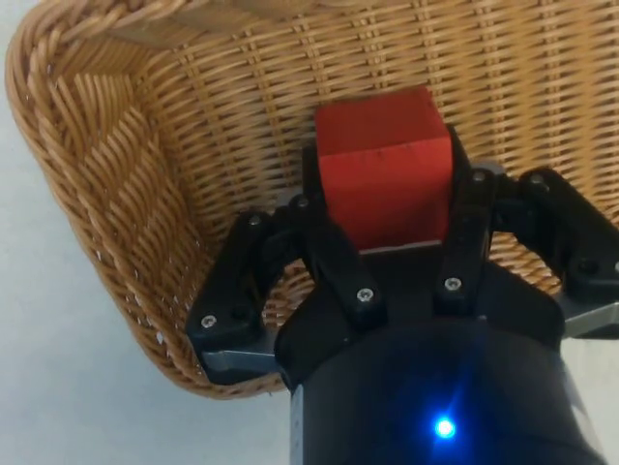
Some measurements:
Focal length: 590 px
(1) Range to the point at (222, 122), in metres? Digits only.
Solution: 0.267
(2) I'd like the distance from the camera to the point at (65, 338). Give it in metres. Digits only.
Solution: 0.353
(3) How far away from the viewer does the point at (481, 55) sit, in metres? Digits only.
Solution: 0.257
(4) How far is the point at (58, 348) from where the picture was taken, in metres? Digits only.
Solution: 0.357
